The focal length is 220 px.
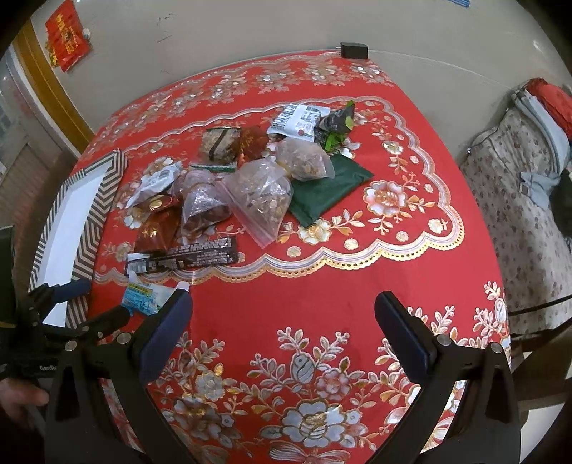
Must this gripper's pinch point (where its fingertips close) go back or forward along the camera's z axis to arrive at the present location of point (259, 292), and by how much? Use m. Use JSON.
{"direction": "forward", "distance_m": 0.054}

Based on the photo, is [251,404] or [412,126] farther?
[412,126]

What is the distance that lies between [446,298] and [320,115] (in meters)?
0.257

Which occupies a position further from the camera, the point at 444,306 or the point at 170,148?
the point at 170,148

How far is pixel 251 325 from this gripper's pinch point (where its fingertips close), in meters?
0.063

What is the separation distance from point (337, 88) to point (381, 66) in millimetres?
366

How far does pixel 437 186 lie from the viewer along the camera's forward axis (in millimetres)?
203

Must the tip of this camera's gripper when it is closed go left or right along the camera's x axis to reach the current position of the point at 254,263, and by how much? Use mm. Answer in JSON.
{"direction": "left", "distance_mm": 28}

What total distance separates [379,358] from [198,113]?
446 millimetres

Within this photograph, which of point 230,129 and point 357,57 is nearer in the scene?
point 230,129

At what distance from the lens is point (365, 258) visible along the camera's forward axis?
183 mm

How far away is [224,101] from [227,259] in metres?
0.314

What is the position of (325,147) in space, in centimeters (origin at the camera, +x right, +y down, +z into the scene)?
(5.1, -10.3, 24.6)

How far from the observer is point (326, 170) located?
194 mm

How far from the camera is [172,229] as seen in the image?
0.202 meters

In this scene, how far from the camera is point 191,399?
14.2cm

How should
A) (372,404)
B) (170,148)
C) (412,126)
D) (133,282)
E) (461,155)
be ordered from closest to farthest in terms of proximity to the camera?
(372,404)
(133,282)
(412,126)
(170,148)
(461,155)

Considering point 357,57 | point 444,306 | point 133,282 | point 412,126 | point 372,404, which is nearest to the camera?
point 372,404

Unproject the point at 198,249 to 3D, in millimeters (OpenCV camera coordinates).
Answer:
(-81, 15, 201)

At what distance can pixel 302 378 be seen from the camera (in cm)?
14.4

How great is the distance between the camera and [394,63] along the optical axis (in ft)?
1.525

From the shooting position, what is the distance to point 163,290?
17.3 cm

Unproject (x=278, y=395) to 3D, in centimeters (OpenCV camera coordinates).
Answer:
(-0.4, 12.8, 14.0)

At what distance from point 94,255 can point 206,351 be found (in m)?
0.217

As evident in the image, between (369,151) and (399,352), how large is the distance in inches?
8.91

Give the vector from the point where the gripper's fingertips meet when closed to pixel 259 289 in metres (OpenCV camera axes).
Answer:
(-0.021, 0.011, 0.055)

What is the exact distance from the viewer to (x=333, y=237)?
196 millimetres
